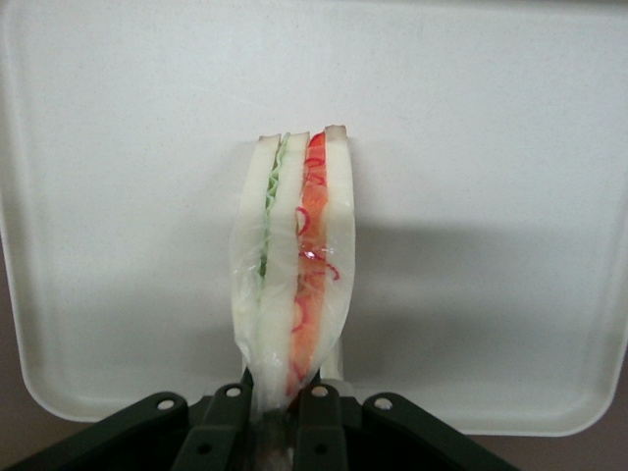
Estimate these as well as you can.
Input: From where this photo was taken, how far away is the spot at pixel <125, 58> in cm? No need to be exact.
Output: roughly 20 centimeters
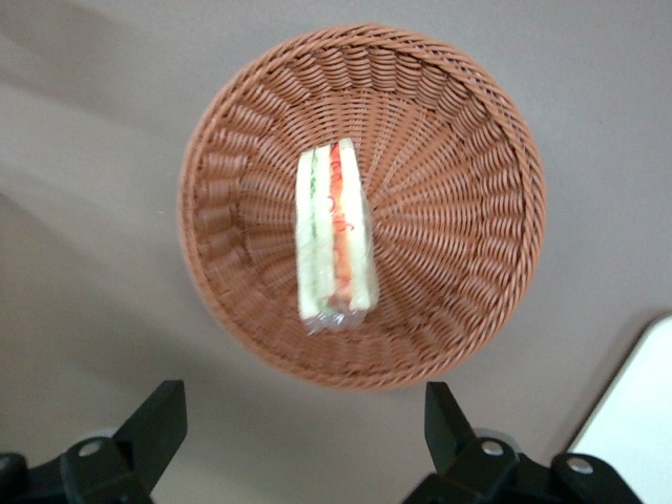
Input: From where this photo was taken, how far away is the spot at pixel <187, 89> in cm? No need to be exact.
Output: roughly 37 centimeters
